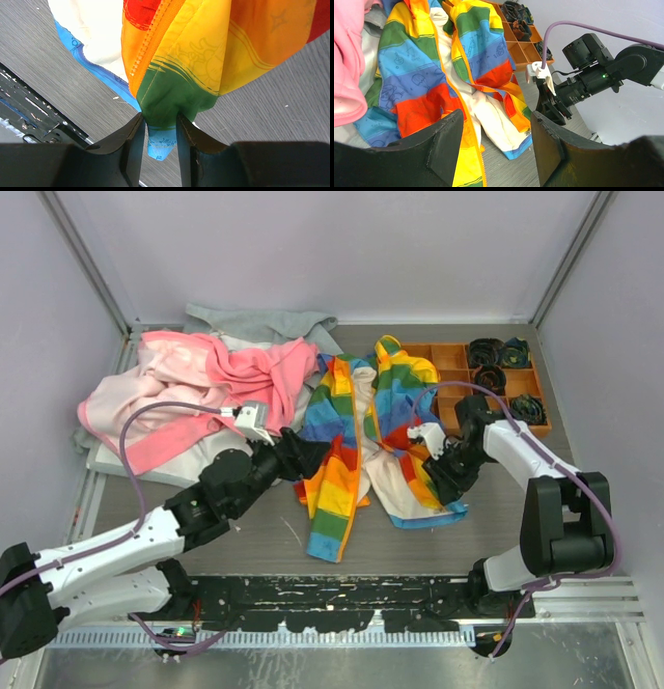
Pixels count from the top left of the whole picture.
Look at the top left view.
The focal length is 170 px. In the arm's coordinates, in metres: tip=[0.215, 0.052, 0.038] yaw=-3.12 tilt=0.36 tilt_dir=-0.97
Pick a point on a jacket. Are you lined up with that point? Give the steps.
Jacket: at (175, 97)
Where the gripper would land: (159, 116)
Gap right in the picture ≈ 0.016 m
Gap up in the picture ≈ 0.032 m
Picture right, in the arm's axes = (cos(yaw), sin(yaw)) = (cos(-3.12), sin(-3.12)) = (-1.000, -0.022)
Picture up, in the arm's axes = (-sin(yaw), cos(yaw)) = (0.022, -1.000)
Move = gap right × picture right + gap up × picture up = 0.016 × (-1.000, -0.022) + 0.032 × (0.022, -1.000) = (-0.015, -0.032) m
Goal = tip + move = (0.215, 0.052) + (-0.015, -0.032) = (0.200, 0.020) m
Length of the move = √((-0.015)² + (-0.032)²) = 0.035 m
Lined up (within 0.02 m)? 0.035 ≥ 0.02, so no
